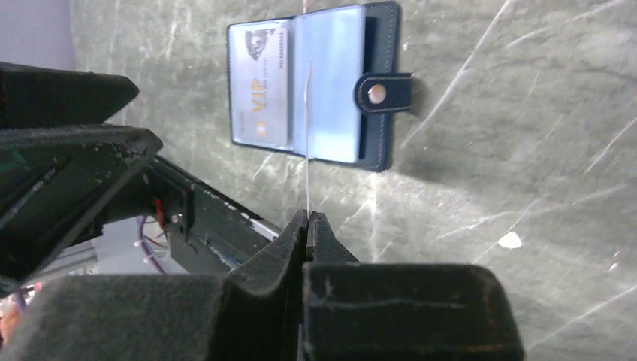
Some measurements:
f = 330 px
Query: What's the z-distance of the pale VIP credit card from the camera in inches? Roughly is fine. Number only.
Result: 10
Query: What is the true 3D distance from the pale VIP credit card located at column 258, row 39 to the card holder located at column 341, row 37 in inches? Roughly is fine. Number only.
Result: 3
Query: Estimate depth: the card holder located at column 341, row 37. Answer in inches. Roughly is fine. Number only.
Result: 8
